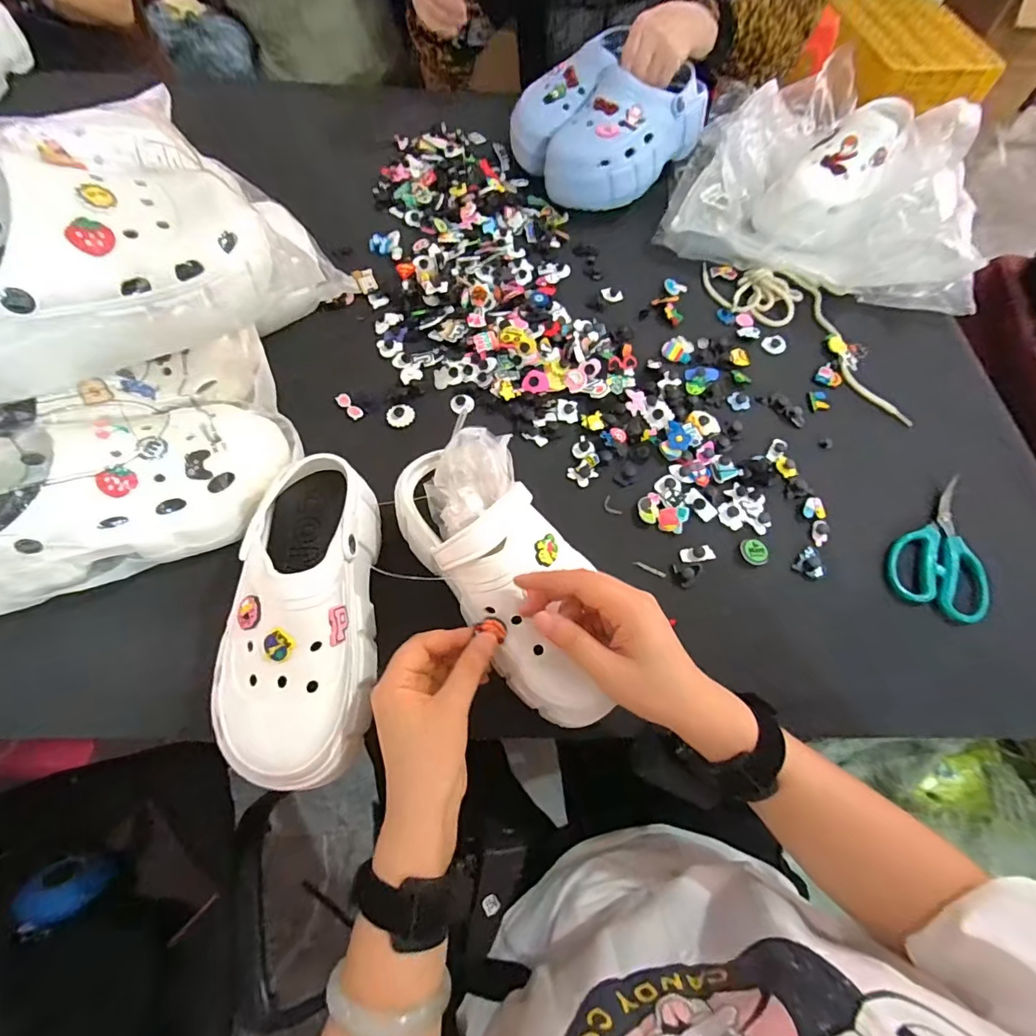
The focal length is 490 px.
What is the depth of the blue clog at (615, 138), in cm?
65.4
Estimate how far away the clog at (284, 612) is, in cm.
36.7
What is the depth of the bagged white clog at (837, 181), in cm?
63.6
